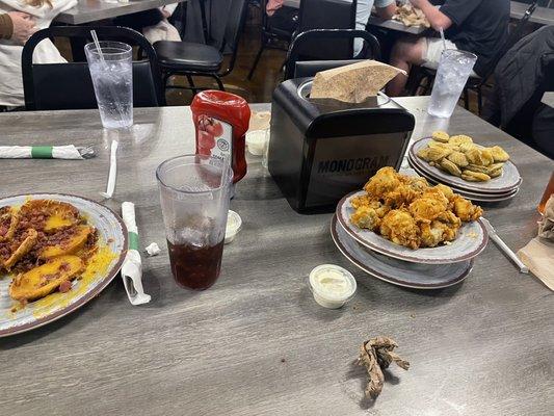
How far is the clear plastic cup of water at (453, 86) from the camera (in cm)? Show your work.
Opposite edges: (460, 50), (441, 118)
Physical size ≈ 25.1 cm
Apparent size = √((460 − 441)² + (118 − 50)²) = 71 px
Focal length ≈ 430 px
Distance = focal length × physical size ÷ apparent size = 430 × 25.1 ÷ 71 = 152.0 cm
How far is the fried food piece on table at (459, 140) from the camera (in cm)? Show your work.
Opposite edges: (448, 142), (471, 138)
Physical size ≈ 6.4 cm
Apparent size = √((471 − 448)² + (142 − 138)²) = 23 px
Distance = focal length × physical size ÷ apparent size = 430 × 6.4 ÷ 23 = 119.7 cm
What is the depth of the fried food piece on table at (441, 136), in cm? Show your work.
Opposite edges: (431, 134), (449, 138)
Physical size ≈ 4.9 cm
Apparent size = √((449 − 431)² + (138 − 134)²) = 18 px
Distance = focal length × physical size ÷ apparent size = 430 × 4.9 ÷ 18 = 117.1 cm
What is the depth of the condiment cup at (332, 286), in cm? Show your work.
Opposite edges: (309, 286), (357, 286)
Physical size ≈ 8.2 cm
Apparent size = 357 − 309 = 48 px
Distance = focal length × physical size ÷ apparent size = 430 × 8.2 ÷ 48 = 73.5 cm
